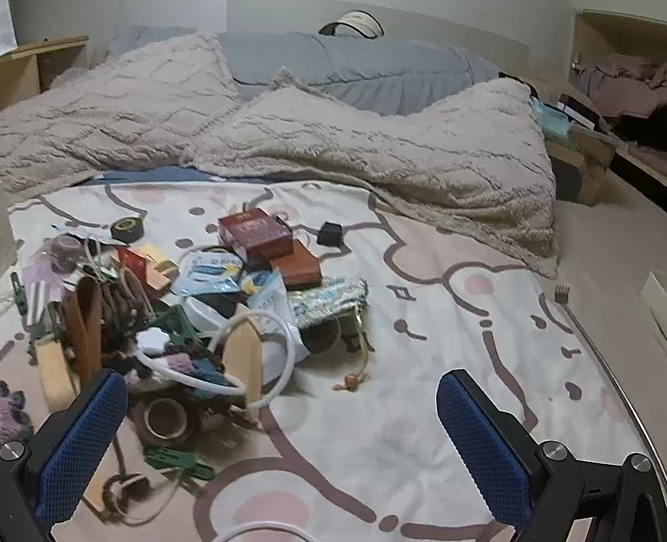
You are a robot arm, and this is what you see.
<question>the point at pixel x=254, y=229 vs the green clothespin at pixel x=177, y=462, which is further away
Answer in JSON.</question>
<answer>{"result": "point at pixel x=254, y=229"}</answer>
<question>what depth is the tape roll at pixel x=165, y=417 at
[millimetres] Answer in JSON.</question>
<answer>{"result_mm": 219}</answer>
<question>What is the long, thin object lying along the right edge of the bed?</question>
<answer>It is a long metal rod with a small fork-like or claw-like end.</answer>
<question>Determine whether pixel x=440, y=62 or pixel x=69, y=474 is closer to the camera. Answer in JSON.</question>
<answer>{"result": "pixel x=69, y=474"}</answer>
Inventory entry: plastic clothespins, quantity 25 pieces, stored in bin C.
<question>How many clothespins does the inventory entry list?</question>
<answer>The entry lists 25 pieces.</answer>
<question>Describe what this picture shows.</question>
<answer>A gripper's two blue-padded fingers reach over a bed with a patterned sheet, where a jumbled pile of small household items lies on the left in front of a fluffy beige blanket.</answer>
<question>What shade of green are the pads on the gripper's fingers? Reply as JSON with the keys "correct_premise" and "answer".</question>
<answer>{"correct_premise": false, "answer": "The pads on the gripper's fingers are blue, not green."}</answer>
